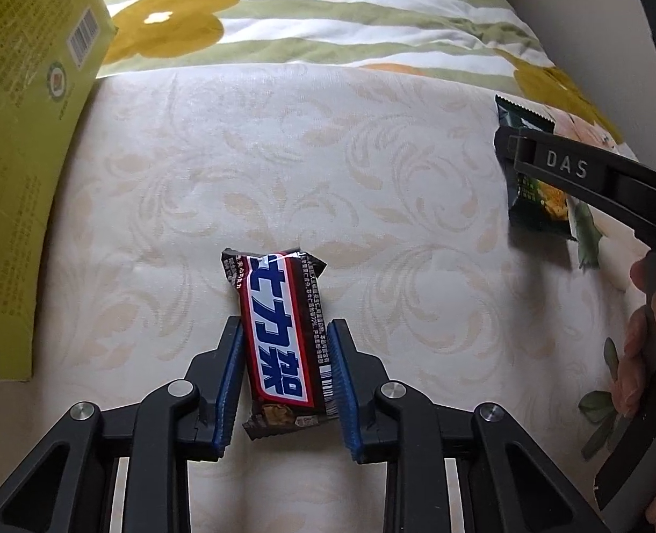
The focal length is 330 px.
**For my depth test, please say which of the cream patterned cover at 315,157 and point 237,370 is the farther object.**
The cream patterned cover at 315,157

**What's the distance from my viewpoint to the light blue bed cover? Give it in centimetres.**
No light blue bed cover in this image

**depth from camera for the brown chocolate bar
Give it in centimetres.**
~11.1cm

